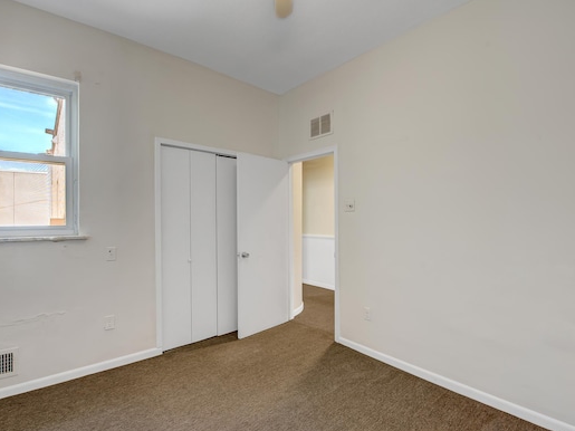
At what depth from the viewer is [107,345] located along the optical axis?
237 cm

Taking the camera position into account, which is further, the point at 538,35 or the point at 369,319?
the point at 369,319

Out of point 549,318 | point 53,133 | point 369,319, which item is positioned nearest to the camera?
point 549,318

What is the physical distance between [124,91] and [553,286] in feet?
11.9

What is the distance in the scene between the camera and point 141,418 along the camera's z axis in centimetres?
179

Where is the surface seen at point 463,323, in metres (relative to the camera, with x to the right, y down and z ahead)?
(1.35, 0.83, 2.24)

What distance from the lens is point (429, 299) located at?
2.41 meters

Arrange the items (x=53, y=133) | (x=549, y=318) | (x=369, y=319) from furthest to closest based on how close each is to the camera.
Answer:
(x=369, y=319) > (x=53, y=133) > (x=549, y=318)

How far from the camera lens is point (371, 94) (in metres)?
2.82

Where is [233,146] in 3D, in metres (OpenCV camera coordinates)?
(-0.64, -0.81, 3.30)

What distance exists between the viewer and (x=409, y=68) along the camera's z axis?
2564 millimetres

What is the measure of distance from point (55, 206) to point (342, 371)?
284 cm

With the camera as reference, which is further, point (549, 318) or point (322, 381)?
point (322, 381)

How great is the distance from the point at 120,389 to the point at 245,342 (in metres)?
1.24

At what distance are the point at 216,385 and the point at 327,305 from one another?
245cm

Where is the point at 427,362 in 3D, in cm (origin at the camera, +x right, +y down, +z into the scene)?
(116, 124, 242)

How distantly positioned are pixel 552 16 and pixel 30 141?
3.82 m

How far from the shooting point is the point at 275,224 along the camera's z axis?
3.53m

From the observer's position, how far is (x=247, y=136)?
3.44 meters

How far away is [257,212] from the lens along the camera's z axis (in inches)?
131

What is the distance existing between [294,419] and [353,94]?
290cm

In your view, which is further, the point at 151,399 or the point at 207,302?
the point at 207,302

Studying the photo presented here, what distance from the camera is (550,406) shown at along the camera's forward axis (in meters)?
1.89
